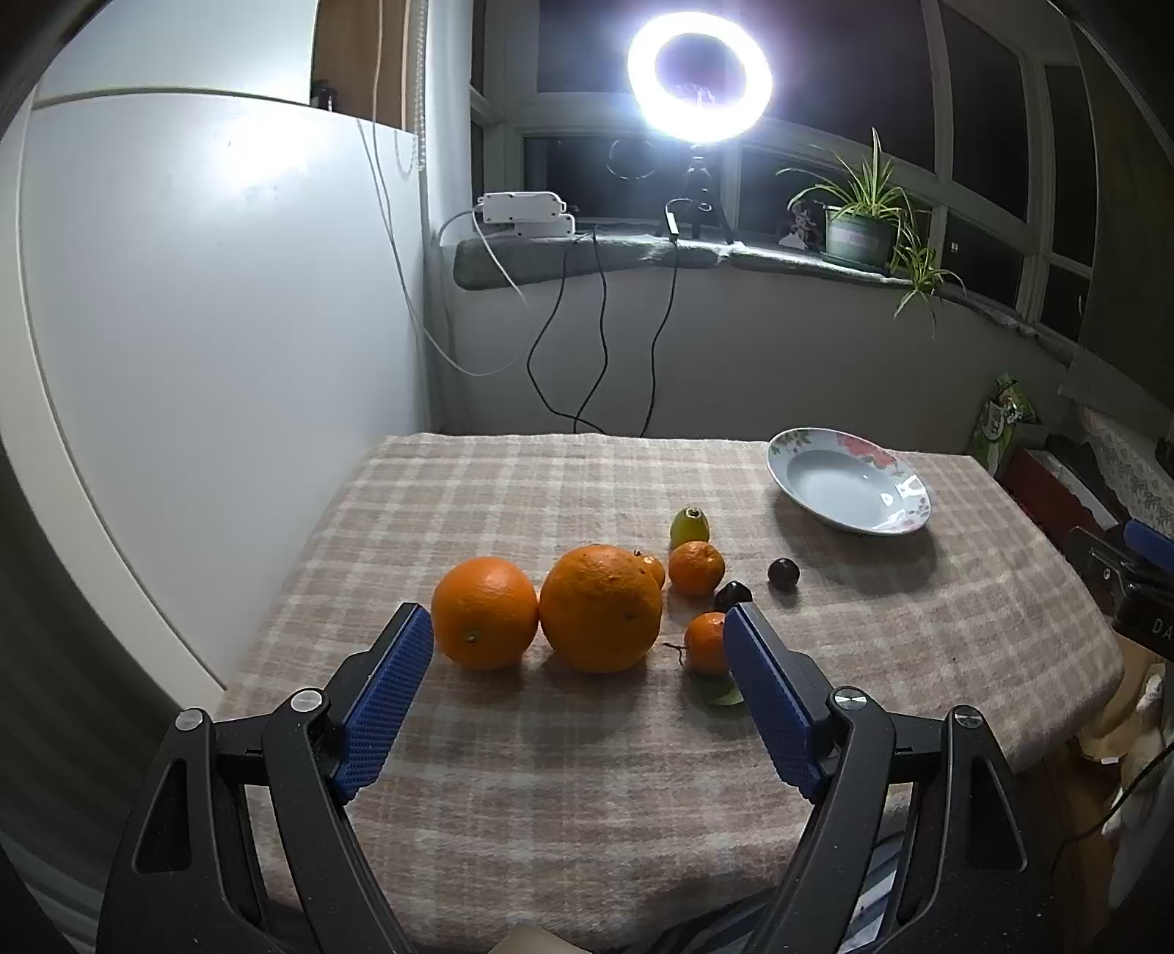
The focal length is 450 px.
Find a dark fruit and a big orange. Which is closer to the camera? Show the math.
Dark fruit: pixel (784, 571), depth ≈ 30.5 cm
Big orange: pixel (601, 594), depth ≈ 23.2 cm
Comparison: 23.2 < 30.5
Answer: big orange
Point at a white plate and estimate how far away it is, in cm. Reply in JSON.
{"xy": [850, 481], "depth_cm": 41.1}
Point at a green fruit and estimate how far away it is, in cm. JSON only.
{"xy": [690, 525], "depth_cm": 33.4}
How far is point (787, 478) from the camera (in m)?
0.394
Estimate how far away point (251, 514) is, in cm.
29.1
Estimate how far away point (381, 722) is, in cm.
7.7
